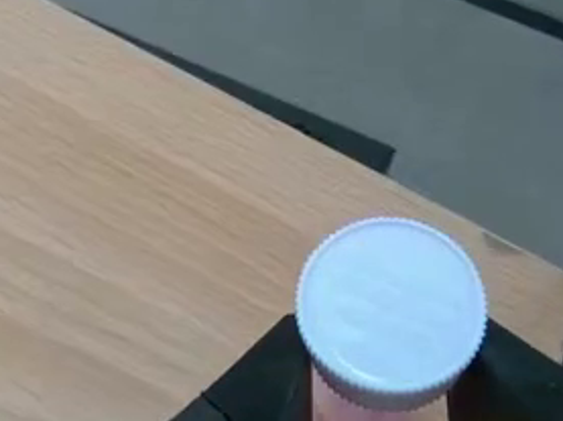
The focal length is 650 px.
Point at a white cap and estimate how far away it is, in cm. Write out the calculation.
Pixel: (391, 304)
Edges: (390, 218), (390, 409)
Span in the image = 409 - 218 = 191 px
Actual span ~ 2.7 cm
Depth = focal length * actual span / span in the image = 650 * 2.7 / 191 = 9.2 cm
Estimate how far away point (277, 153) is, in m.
0.17
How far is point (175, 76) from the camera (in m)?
0.18
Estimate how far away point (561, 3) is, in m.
1.70
